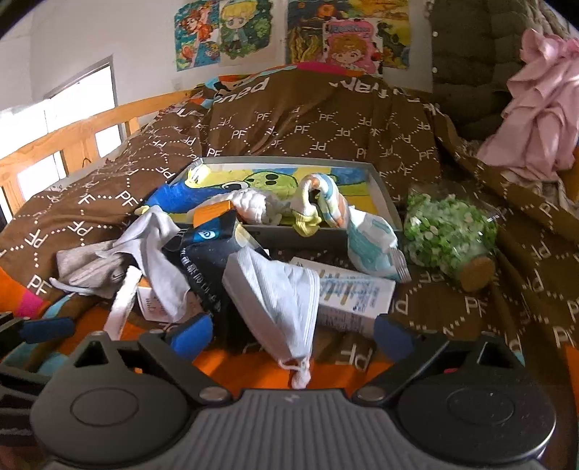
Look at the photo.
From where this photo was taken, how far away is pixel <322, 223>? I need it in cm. approx. 32.6 cm
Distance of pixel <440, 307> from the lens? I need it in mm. approx. 240 mm
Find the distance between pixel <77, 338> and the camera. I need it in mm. approx. 189 mm
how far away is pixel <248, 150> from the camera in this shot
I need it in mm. approx. 568 mm
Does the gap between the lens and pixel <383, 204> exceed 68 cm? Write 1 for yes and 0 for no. 0
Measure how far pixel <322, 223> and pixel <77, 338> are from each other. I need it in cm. approx. 30.7 cm
